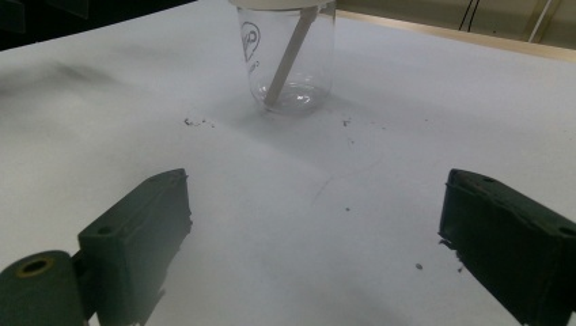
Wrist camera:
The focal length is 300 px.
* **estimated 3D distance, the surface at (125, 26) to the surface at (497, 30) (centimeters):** 139.6
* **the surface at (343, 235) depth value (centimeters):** 15.8
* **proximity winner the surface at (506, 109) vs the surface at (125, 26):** surface at (506, 109)
